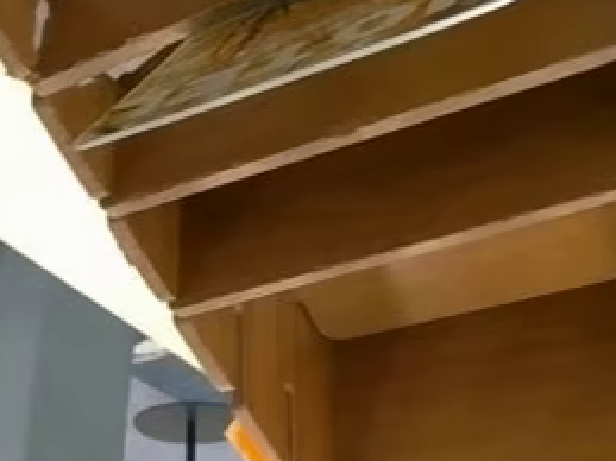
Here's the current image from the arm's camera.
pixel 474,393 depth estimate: 24.4 cm.
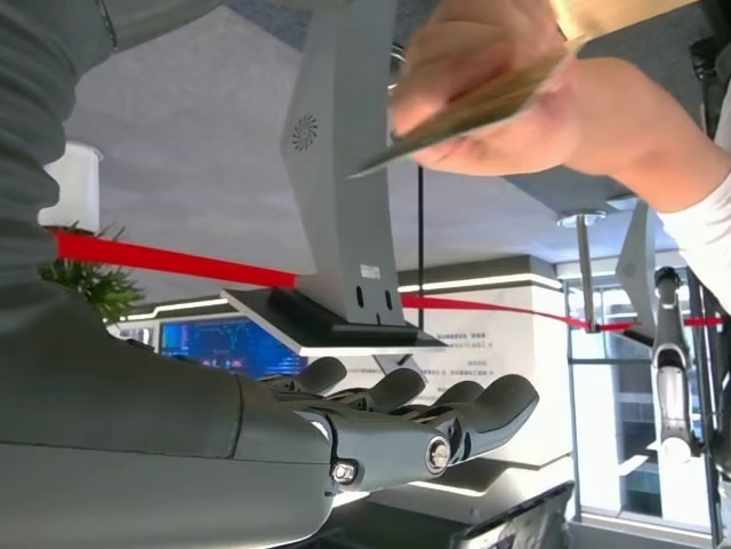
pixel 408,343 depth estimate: 114.9 cm.
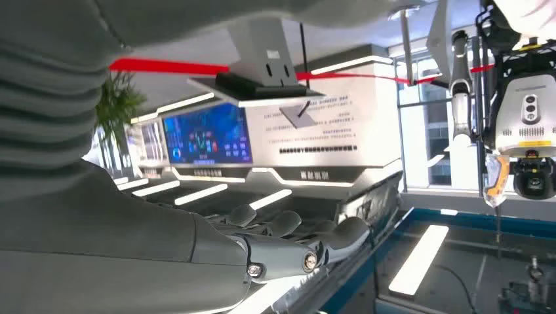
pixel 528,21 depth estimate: 48.0 cm.
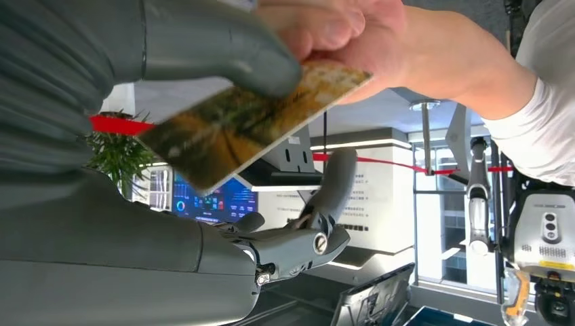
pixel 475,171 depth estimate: 156.7 cm.
